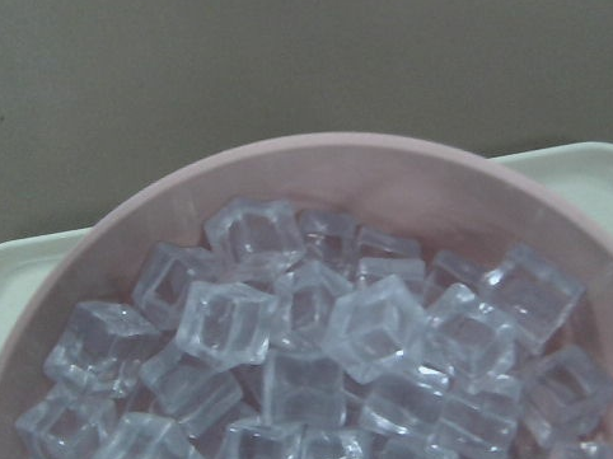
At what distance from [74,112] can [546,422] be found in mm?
240

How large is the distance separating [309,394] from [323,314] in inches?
1.02

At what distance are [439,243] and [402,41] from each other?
100 millimetres

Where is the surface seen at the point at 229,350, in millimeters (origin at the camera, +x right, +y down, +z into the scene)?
(-25, 40, 195)

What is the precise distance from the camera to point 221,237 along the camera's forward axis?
7.98 inches

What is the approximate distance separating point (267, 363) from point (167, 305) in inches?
1.55

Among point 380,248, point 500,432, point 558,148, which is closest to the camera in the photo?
point 500,432

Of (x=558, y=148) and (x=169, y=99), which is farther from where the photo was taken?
(x=169, y=99)

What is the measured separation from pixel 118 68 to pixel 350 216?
14.4 centimetres

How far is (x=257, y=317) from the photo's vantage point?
0.647ft

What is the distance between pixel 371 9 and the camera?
0.875 feet

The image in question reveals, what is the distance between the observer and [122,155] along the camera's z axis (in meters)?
0.28

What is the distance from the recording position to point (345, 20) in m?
0.27

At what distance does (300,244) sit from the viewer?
0.20 m

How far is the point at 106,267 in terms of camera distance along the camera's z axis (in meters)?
0.20

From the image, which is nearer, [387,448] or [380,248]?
[387,448]

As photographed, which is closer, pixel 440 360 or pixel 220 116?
pixel 440 360

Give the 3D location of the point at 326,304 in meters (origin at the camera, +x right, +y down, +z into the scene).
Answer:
(0.007, 0.025, 0.199)

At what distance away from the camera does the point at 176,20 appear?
278 millimetres

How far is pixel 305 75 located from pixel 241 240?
0.10 m

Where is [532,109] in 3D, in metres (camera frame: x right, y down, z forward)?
(0.099, -0.053, 0.256)

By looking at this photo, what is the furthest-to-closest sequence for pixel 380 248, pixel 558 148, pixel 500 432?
pixel 558 148, pixel 380 248, pixel 500 432

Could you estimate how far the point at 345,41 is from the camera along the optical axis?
0.27 meters
